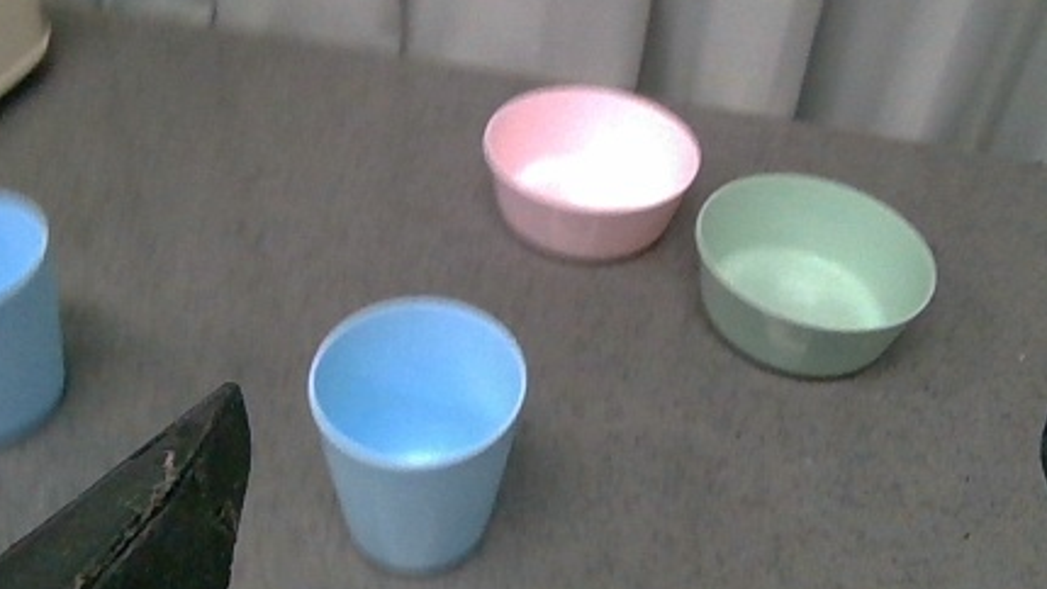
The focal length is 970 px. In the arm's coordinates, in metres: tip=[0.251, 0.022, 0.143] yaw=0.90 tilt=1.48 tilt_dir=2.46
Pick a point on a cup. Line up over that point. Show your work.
Cup: pixel (417, 383)
Spot straight below the gripper: below the picture
Error right in the picture ≈ -0.038 m
Error up in the picture ≈ 0.207 m
Picture right, in the arm's axes = (cos(yaw), sin(yaw)) = (cos(0.90), sin(0.90)) = (0.622, 0.783)
Picture up, in the arm's axes = (-sin(yaw), cos(yaw)) = (-0.783, 0.622)
Move = error right * picture right + error up * picture up = -0.038 * (0.622, 0.783) + 0.207 * (-0.783, 0.622) = (-0.186, 0.099) m
Target = tip + move = (0.251, 0.022) + (-0.186, 0.099) = (0.065, 0.121) m
Distance to move = sqrt((-0.186)^2 + 0.099^2) = 0.211 m
Lined up before moving (within 0.02 m)? 0.211 >= 0.02, so no
